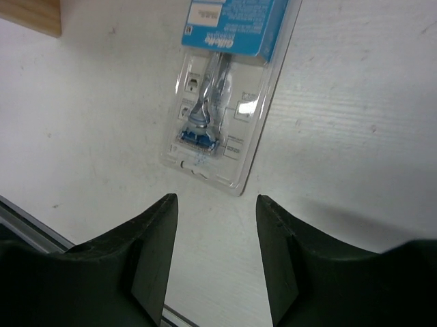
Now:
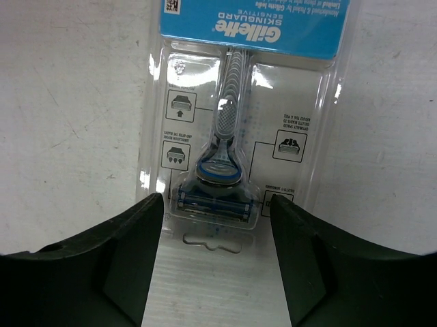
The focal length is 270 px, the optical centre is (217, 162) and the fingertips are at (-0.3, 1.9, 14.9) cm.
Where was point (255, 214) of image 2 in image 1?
[217, 151]
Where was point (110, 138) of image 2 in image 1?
[158, 101]
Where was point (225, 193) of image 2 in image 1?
[201, 133]
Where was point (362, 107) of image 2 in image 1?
[289, 90]
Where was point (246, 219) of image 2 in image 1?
[210, 151]
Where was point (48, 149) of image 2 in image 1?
[130, 105]
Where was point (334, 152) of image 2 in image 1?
[269, 118]
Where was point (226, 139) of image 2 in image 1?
[203, 100]
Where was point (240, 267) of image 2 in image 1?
[207, 189]
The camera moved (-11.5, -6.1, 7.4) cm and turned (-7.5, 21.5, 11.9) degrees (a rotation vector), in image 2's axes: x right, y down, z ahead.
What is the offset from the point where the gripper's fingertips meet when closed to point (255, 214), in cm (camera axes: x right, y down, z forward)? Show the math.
In image 1: (217, 151)
Lens distortion: small
Corrected for the turn = (217, 151) rotated by (7.5, -21.5, -11.9) degrees = (104, 124)
Disparity in x = 104 - 255 = -151 px
Pixels from centre = 104 - 217 = -113 px
Depth = (focal length * move right - pixels from centre * move ahead) / disparity = (270 * (-11.5) - (-113) * 7.4) / (-151) = (-3105 - (-836.2)) / (-151) = -2268.8 / (-151) = 15.0 cm
Right of the camera = (x - centre x) * depth / focal length = (255 - 217) * 15.0 / 270 = 2.1 cm
Down from the camera = (y - centre y) * depth / focal length = (214 - 162) * 15.0 / 270 = 2.9 cm
From the fingertips = (right, down, depth) - fingertips = (2.1, 2.9, 15.0) - (-0.3, 1.9, 14.9) = (2.4, 1.0, 0.1) cm
If I closed now, would that point be between the fingertips? maybe
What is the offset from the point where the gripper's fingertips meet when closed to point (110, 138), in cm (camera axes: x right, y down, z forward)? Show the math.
In image 1: (158, 101)
Lens distortion: small
Corrected for the turn = (158, 101) rotated by (7.5, -21.5, -11.9) degrees = (12, 76)
Disparity in x = 12 - 110 = -98 px
Pixels from centre = 12 - 217 = -205 px
Depth = (focal length * move right - pixels from centre * move ahead) / disparity = (270 * (-11.5) - (-205) * 7.4) / (-98) = (-3105 - (-1517)) / (-98) = -1588 / (-98) = 16.2 cm
Right of the camera = (x - centre x) * depth / focal length = (110 - 217) * 16.2 / 270 = -6.4 cm
Down from the camera = (y - centre y) * depth / focal length = (138 - 162) * 16.2 / 270 = -1.4 cm
From the fingertips = (right, down, depth) - fingertips = (-6.4, -1.4, 16.2) - (-0.3, 1.9, 14.9) = (-6.1, -3.3, 1.3) cm
If I closed now, would that point be between the fingertips? no
